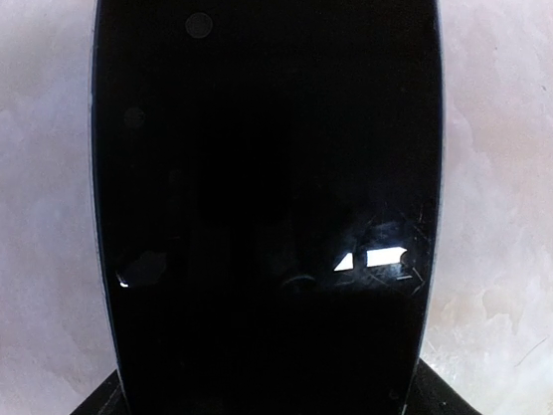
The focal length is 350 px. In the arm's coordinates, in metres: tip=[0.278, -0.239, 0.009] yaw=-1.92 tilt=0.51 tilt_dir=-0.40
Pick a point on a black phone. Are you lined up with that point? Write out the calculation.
Black phone: pixel (268, 110)
Where the gripper would land: (267, 375)
Error right in the picture ≈ 0.000 m
Error up in the picture ≈ 0.064 m
Picture right, in the arm's axes = (cos(yaw), sin(yaw)) = (cos(-1.92), sin(-1.92)) = (-0.342, -0.940)
Picture up, in the arm's axes = (-sin(yaw), cos(yaw)) = (0.940, -0.342)
Move = error right × picture right + error up × picture up = 0.000 × (-0.342, -0.940) + 0.064 × (0.940, -0.342) = (0.060, -0.022) m
Target = tip + move = (0.278, -0.239) + (0.060, -0.022) = (0.338, -0.261) m
Length of the move = √(0.060² + (-0.022)²) = 0.064 m
Lined up (within 0.02 m)? 0.064 ≥ 0.02, so no
